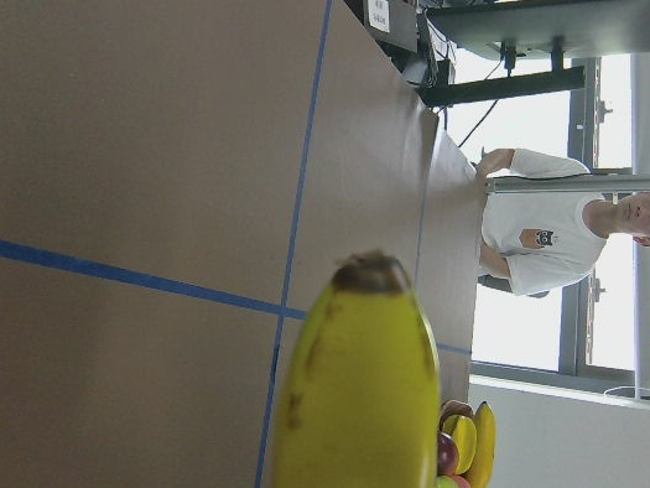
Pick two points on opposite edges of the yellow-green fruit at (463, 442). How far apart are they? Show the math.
True size: about 9.4 cm
Edge pixels: (454, 414), (471, 465)
Apparent size = sqrt((471 - 454)^2 + (465 - 414)^2) = 54 px
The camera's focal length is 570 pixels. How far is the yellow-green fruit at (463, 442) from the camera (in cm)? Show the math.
Depth = focal length * true size / apparent size = 570 * 9.4 / 54 = 99.2 cm
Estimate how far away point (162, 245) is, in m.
0.470
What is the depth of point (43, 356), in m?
0.380
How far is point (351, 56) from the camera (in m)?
0.744
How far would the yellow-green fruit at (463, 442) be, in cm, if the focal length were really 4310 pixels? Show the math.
Depth = focal length * true size / apparent size = 4310 * 9.4 / 54 = 750.3 cm
